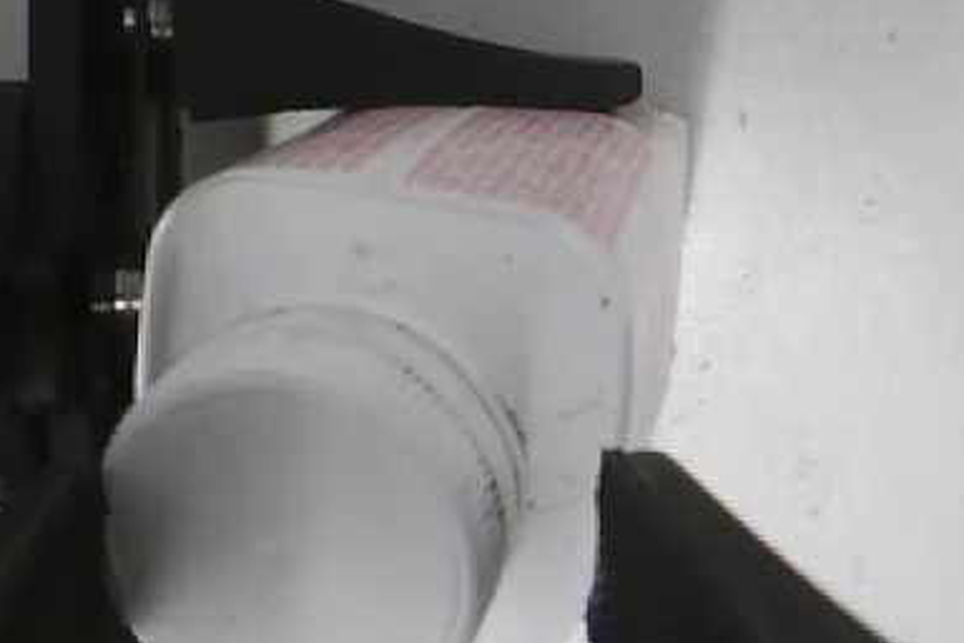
What is the depth gap between the gripper fingertips and the bottle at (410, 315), along the approach direction only?
Around 8 millimeters

Relative to the gripper's current aim, how far over and up or down is the bottle?
6 millimeters right, 21 millimeters up

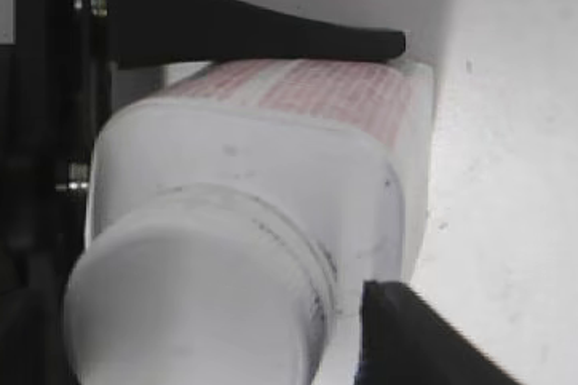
What is the depth gap between the gripper fingertips and the bottle, along the approach direction only?
Around 8 millimeters

Relative to the gripper's current aim, how far over and up or down is the bottle?
9 millimeters right, 22 millimeters up

